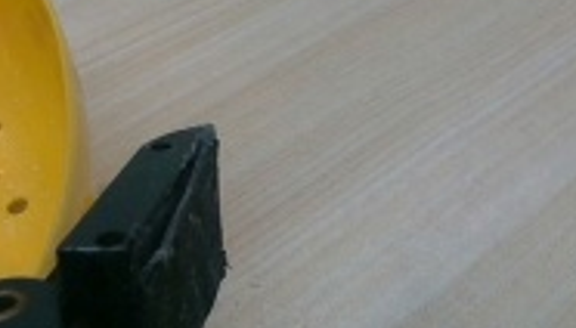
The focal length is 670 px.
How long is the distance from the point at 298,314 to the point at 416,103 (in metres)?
0.070

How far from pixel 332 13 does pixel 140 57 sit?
6.0 cm

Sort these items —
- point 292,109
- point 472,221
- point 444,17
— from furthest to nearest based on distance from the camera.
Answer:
1. point 444,17
2. point 292,109
3. point 472,221

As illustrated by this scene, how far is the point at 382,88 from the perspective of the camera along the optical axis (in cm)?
19.0

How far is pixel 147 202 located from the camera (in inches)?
3.11

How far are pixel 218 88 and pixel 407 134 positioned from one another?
0.055 meters

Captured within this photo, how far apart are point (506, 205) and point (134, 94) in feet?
0.344

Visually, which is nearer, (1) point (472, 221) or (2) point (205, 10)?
(1) point (472, 221)

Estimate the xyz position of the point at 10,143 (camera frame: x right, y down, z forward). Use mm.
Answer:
(-60, -5, 153)

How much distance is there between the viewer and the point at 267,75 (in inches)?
7.65

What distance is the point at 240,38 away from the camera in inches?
8.04

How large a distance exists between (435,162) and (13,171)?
3.92 inches

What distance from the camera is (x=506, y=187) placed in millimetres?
168

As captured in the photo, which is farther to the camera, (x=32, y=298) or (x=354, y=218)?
(x=354, y=218)

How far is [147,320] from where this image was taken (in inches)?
2.82

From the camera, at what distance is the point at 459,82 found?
19.0 cm

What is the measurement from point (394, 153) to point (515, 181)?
0.032 m

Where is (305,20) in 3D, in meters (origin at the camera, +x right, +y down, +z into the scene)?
(0.006, -0.045, 0.209)

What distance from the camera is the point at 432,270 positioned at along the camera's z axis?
0.155m

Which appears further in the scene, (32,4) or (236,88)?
(236,88)

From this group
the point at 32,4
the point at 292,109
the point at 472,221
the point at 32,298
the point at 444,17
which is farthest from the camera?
the point at 444,17

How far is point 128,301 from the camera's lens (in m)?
0.071

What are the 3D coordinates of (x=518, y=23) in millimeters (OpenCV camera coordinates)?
(73, -45, 205)
